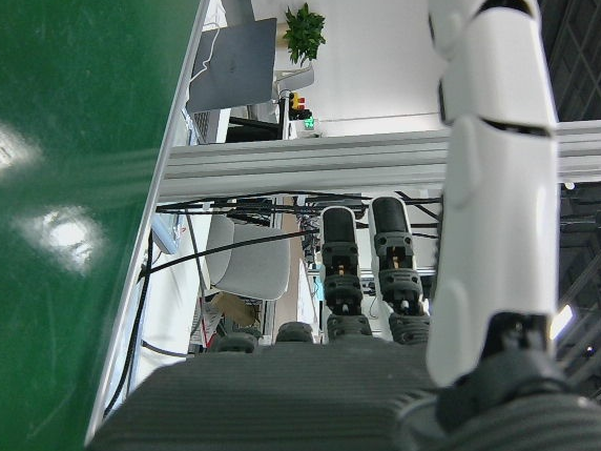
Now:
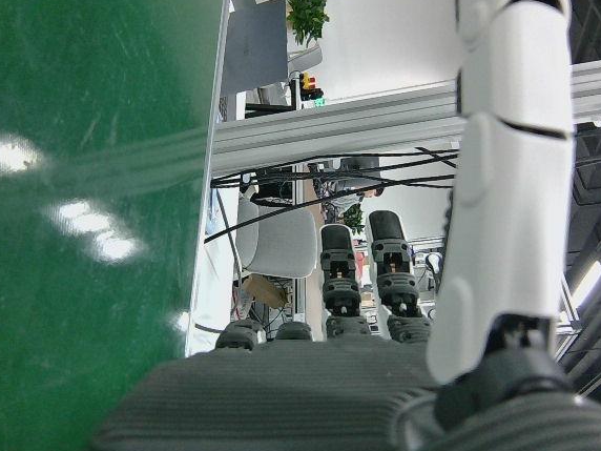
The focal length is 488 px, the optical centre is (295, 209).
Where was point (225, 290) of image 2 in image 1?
[187, 310]
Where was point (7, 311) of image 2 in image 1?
out of view
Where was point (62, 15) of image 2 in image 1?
out of view
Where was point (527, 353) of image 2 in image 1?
on the gripper
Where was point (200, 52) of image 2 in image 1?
[159, 76]
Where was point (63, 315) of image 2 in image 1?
out of view
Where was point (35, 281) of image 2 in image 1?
out of view
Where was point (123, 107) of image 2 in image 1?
[42, 139]
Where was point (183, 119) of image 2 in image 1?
[126, 149]
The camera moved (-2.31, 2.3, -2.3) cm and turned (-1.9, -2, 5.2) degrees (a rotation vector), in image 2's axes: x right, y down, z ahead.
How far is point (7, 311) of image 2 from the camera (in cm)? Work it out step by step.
In image 1: out of view, so can't triangulate
Depth ≈ 15.4 cm
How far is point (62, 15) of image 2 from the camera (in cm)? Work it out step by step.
In image 1: out of view, so can't triangulate
Depth ≈ 20.5 cm
